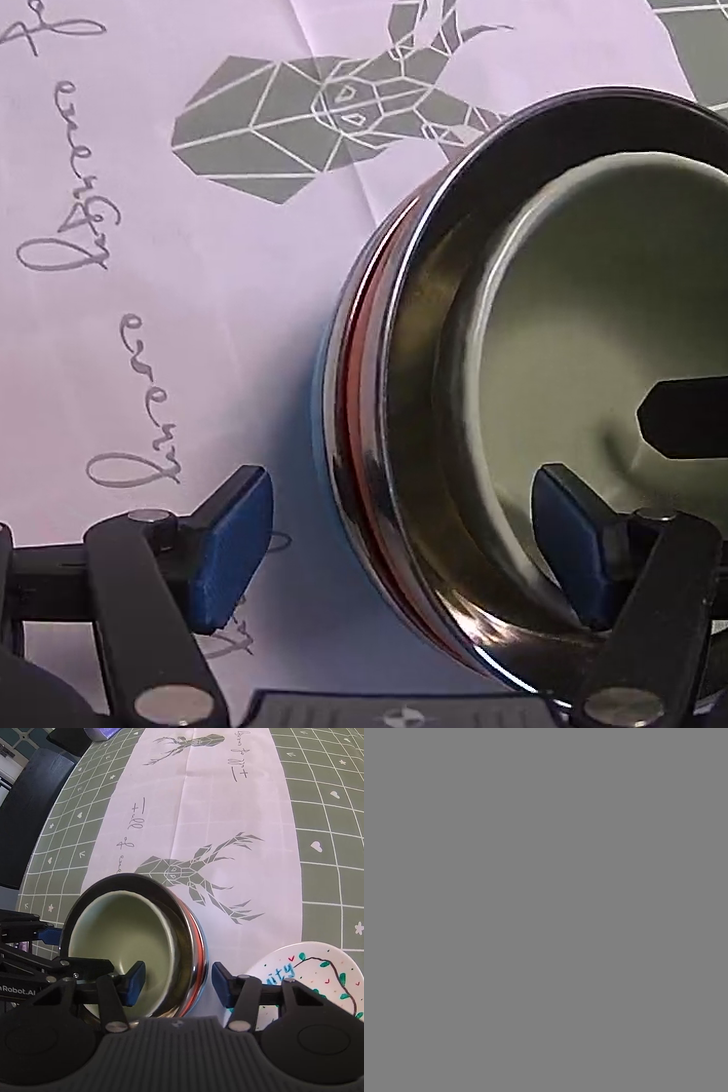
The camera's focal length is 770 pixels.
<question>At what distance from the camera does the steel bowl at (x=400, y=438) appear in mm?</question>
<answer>About 122 mm</answer>
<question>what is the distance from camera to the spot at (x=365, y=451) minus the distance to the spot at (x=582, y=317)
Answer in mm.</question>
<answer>About -46 mm</answer>
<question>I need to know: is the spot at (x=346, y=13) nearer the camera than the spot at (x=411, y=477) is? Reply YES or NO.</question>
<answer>NO</answer>
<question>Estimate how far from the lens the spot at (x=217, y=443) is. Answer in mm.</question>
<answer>About 205 mm</answer>
